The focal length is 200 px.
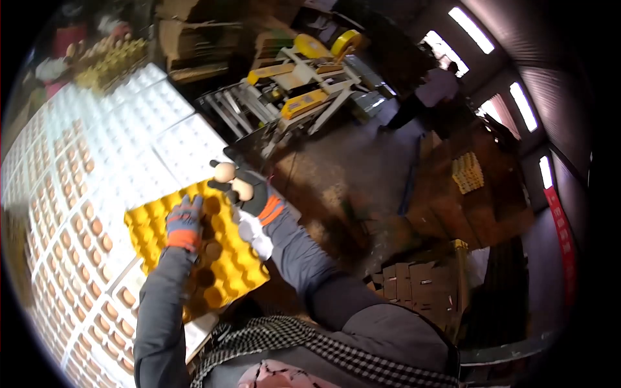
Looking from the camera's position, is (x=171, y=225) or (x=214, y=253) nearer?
(x=171, y=225)

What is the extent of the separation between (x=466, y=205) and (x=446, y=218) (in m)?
0.272

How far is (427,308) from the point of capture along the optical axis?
94.4cm

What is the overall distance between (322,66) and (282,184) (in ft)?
2.871

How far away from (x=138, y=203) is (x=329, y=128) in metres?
1.806

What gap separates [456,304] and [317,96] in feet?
5.172

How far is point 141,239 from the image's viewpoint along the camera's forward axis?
13.40 inches

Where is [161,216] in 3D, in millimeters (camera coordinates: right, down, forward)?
(-344, 72, 396)

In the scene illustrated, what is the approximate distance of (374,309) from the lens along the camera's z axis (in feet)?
0.704

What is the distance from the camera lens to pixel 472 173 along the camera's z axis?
145.6 cm

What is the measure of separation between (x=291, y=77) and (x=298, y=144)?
2.849 feet

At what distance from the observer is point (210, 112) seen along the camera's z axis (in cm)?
80.2

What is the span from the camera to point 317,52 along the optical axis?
1045 mm

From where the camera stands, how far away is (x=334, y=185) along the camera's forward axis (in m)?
1.797

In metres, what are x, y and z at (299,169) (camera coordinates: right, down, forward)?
(-0.019, -0.157, 1.732)

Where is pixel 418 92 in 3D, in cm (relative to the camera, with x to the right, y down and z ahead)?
(166.3, -135.2, 221.9)

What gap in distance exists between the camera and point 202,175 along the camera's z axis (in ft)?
1.672

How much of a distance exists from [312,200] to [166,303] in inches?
56.46

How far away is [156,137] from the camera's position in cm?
48.4
